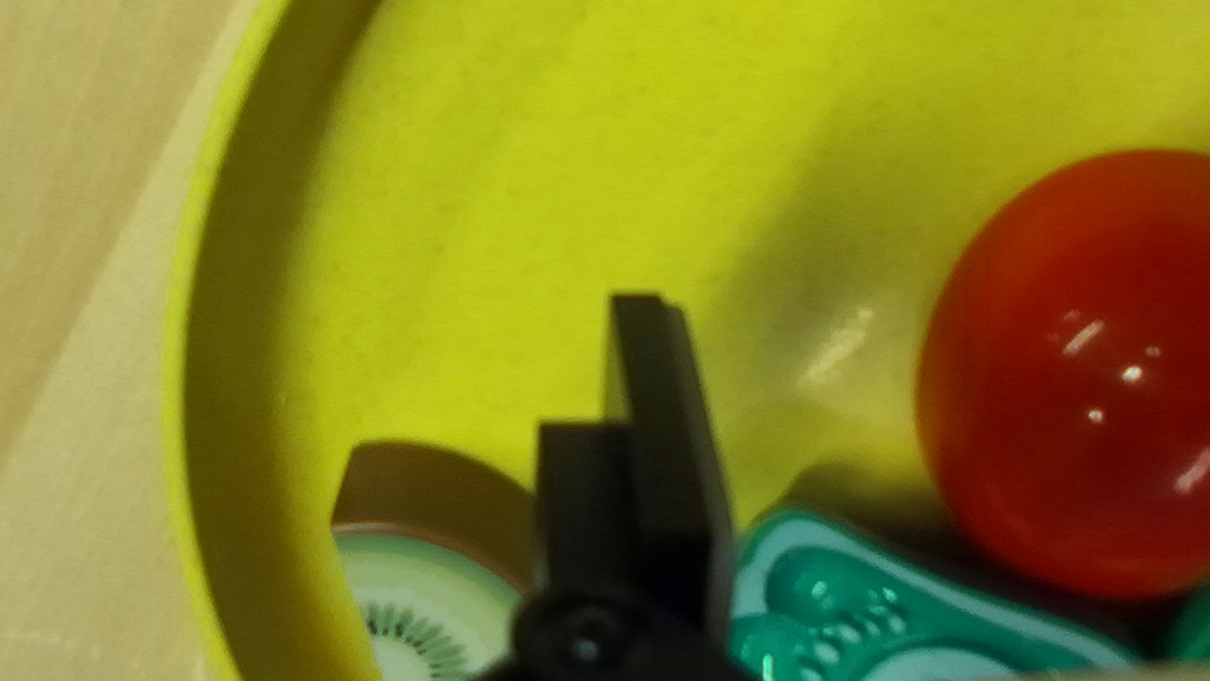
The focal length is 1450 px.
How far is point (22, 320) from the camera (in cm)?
20.3
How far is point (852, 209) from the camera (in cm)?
18.2
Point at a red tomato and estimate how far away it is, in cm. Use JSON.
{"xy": [1127, 318], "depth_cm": 16.5}
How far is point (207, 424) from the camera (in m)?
0.183
